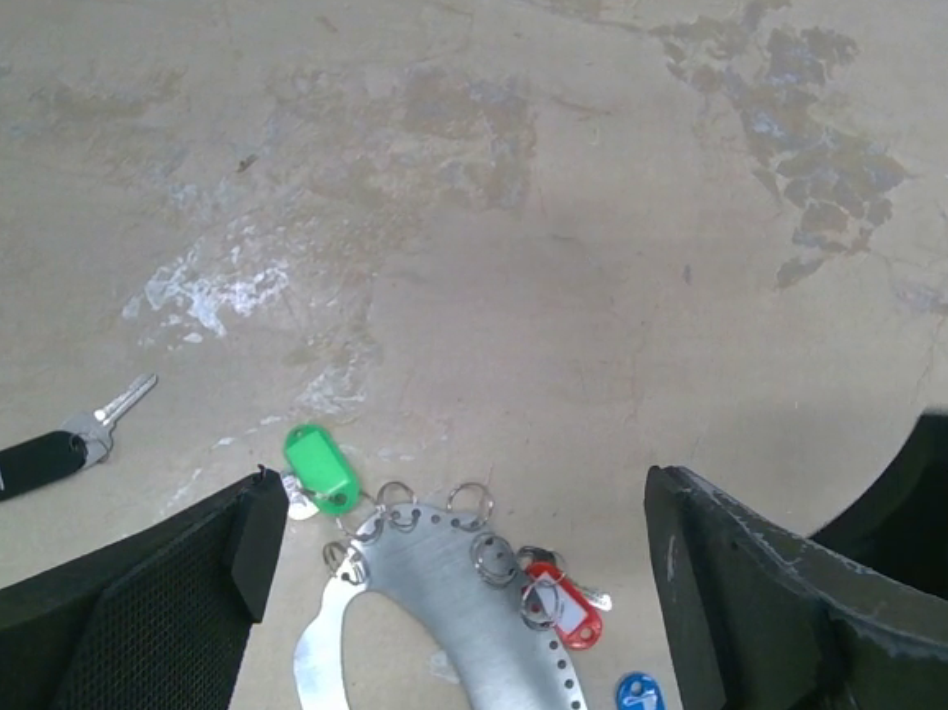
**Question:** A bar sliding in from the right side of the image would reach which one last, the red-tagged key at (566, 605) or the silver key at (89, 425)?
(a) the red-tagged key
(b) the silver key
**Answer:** b

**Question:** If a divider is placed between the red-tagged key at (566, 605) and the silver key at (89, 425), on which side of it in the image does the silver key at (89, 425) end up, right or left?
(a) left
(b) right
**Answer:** a

